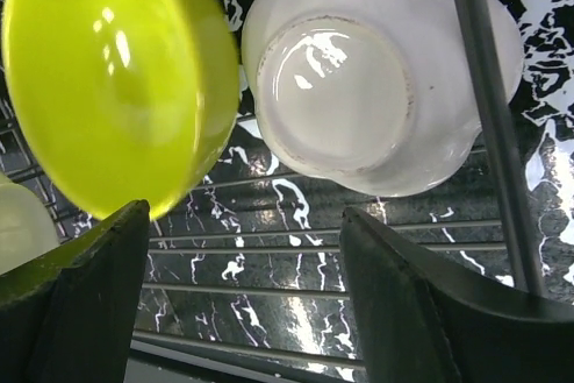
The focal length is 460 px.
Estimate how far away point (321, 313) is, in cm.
27.2
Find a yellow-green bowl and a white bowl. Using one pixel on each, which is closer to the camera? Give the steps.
Yellow-green bowl: at (119, 47), depth ≈ 20.7 cm
White bowl: at (353, 57), depth ≈ 13.4 cm
Depths: 13.4 < 20.7
Closer: white bowl
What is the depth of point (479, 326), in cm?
6.0
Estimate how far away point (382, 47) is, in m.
0.130
